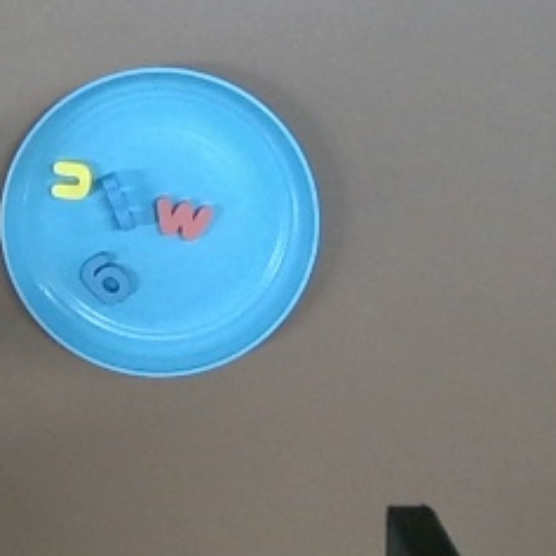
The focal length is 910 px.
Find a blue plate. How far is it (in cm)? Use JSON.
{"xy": [158, 212], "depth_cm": 58.1}
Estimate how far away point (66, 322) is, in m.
0.586
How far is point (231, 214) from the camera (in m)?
0.582
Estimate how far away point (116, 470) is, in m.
0.627
